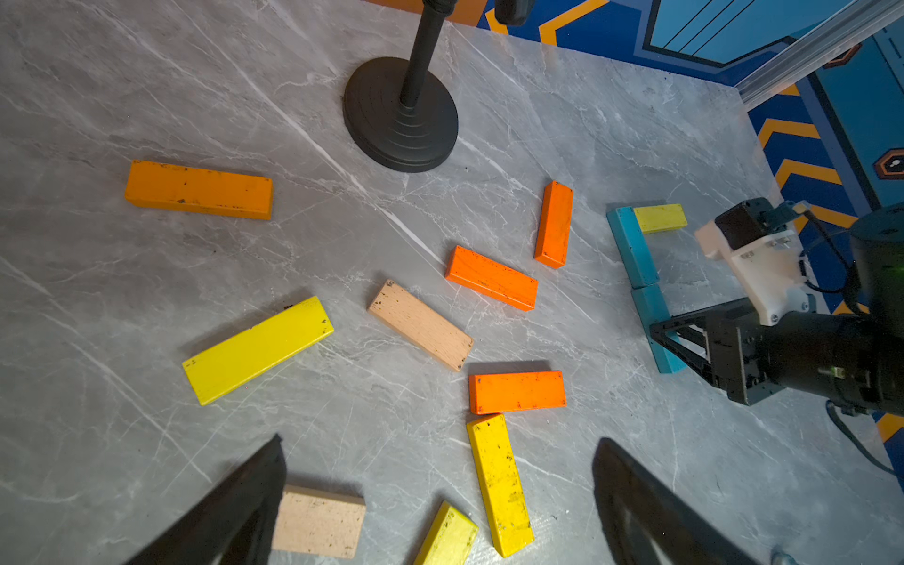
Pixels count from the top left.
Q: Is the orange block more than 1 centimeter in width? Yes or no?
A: Yes
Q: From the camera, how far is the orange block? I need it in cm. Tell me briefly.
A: The camera depth at the orange block is 22.9 centimeters.
